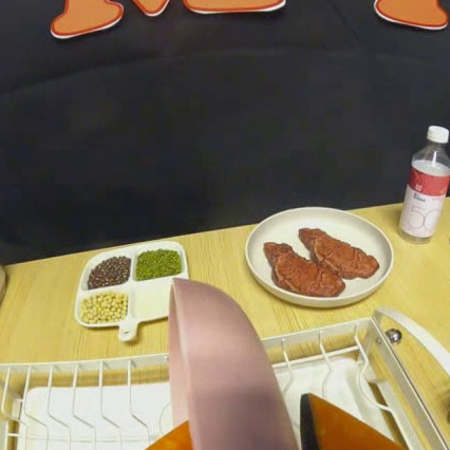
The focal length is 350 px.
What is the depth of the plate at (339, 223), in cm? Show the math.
True size ≈ 19.7 cm
Edge pixels: (245, 257), (392, 257)
Size in the image = 392 - 245 = 147 px
Distance = focal length * true size / size in the image = 350 * 19.7 / 147 = 46.9 cm
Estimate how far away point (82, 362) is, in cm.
24.3
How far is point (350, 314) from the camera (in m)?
0.38
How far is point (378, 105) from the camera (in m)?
0.52
